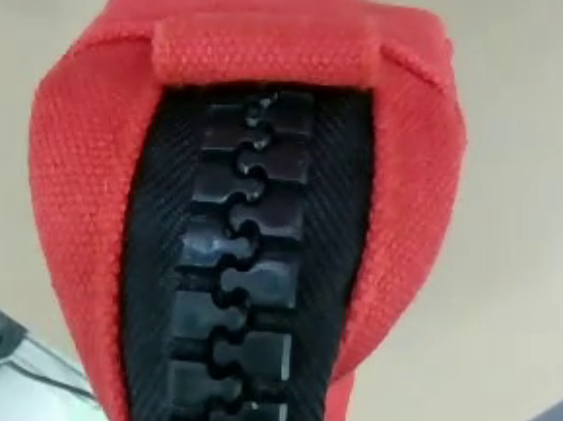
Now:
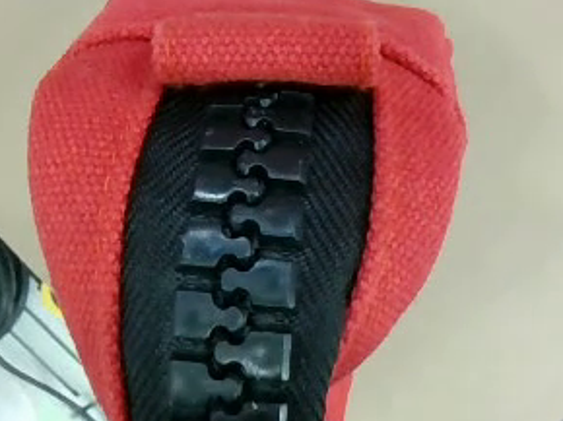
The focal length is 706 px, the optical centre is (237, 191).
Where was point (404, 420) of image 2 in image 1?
[390, 410]
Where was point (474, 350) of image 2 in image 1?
[448, 341]
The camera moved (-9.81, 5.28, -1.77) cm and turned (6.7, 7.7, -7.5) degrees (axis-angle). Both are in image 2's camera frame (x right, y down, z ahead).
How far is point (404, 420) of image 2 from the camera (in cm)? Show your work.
In image 1: (390, 410)
Lens distortion: too large to triangulate
Estimated depth: about 47.3 cm
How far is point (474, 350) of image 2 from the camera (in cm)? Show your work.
In image 1: (448, 341)
Lens distortion: too large to triangulate
Estimated depth: about 44.6 cm
